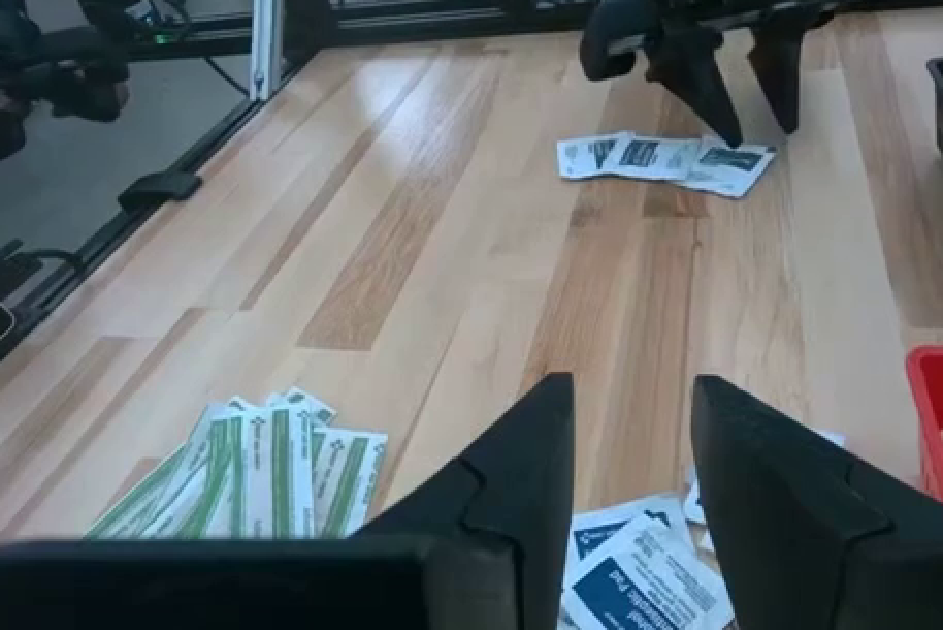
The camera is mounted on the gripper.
Q: Work out how far the gripper fingertips are from the white antiseptic packet at (595, 523). Give it in inches. Digits only.
A: 6.4
